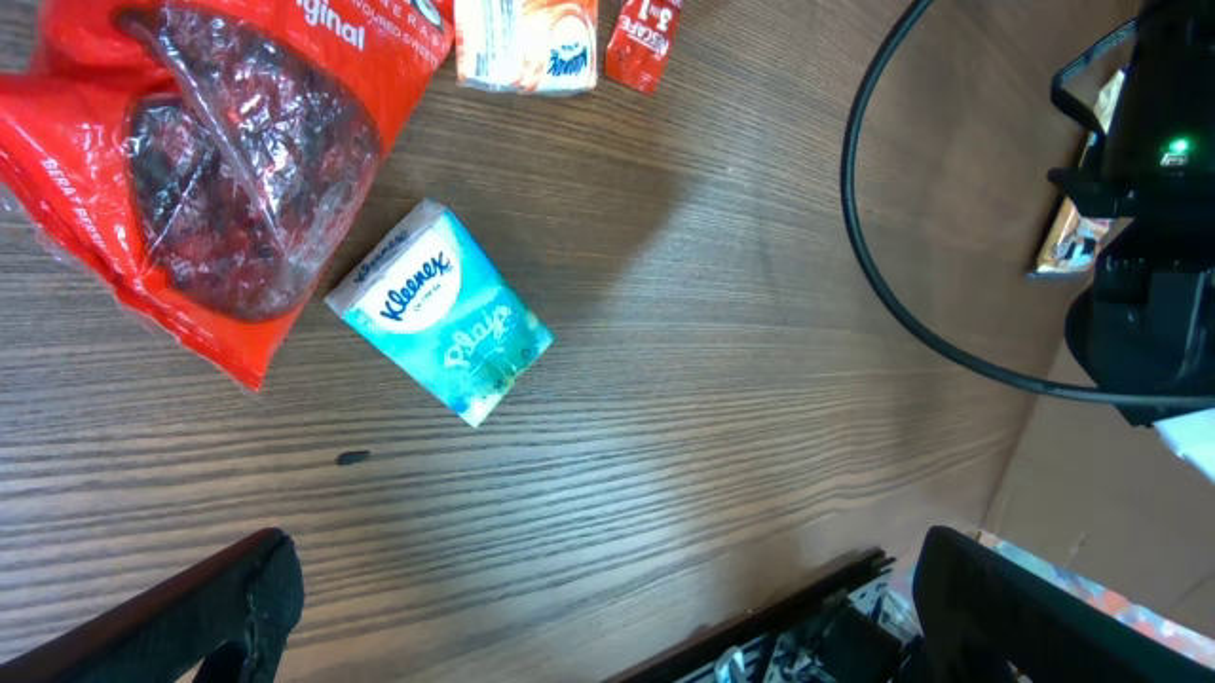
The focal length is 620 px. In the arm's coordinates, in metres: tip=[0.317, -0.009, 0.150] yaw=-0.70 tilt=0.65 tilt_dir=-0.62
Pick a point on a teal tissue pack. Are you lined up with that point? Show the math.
Teal tissue pack: at (428, 302)
Where the gripper would land if it went straight down: (338, 303)
Error right in the picture: about 0.027 m
Error up in the picture: about -0.002 m
Picture right, in the arm's axes = (cos(yaw), sin(yaw)) = (cos(-0.70), sin(-0.70)) = (0.765, -0.644)
Picture up, in the arm's axes = (-sin(yaw), cos(yaw)) = (0.644, 0.765)
Move = error right * picture right + error up * picture up = 0.027 * (0.765, -0.644) + (-0.002) * (0.644, 0.765) = (0.019, -0.019) m
Goal = tip + move = (0.317, -0.009) + (0.019, -0.019) = (0.336, -0.028) m
Length of the move = sqrt(0.019^2 + (-0.019)^2) = 0.027 m
Lined up (within 0.02 m)? 0.027 >= 0.02, so no
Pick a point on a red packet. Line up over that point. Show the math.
Red packet: at (638, 48)
Where the gripper would land if it went straight down: (338, 303)
Error right in the picture: about 0.140 m
Error up in the picture: about 0.081 m
Picture right, in the arm's axes = (cos(yaw), sin(yaw)) = (cos(-0.70), sin(-0.70)) = (0.765, -0.644)
Picture up, in the arm's axes = (-sin(yaw), cos(yaw)) = (0.644, 0.765)
Move = error right * picture right + error up * picture up = 0.140 * (0.765, -0.644) + 0.081 * (0.644, 0.765) = (0.159, -0.028) m
Goal = tip + move = (0.317, -0.009) + (0.159, -0.028) = (0.476, -0.037) m
Length of the move = sqrt(0.159^2 + (-0.028)^2) = 0.161 m
Already lined up (within 0.02 m)? 0.161 >= 0.02, so no
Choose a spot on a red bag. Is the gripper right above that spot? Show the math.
Red bag: at (204, 114)
Where the gripper would land if it went straight down: (338, 303)
Error right in the picture: about -0.028 m
Error up in the picture: about 0.061 m
Picture right, in the arm's axes = (cos(yaw), sin(yaw)) = (cos(-0.70), sin(-0.70)) = (0.765, -0.644)
Picture up, in the arm's axes = (-sin(yaw), cos(yaw)) = (0.644, 0.765)
Move = error right * picture right + error up * picture up = -0.028 * (0.765, -0.644) + 0.061 * (0.644, 0.765) = (0.018, 0.065) m
Goal = tip + move = (0.317, -0.009) + (0.018, 0.065) = (0.335, 0.056) m
Length of the move = sqrt(0.018^2 + 0.065^2) = 0.067 m
Lined up (within 0.02 m)? 0.067 >= 0.02, so no
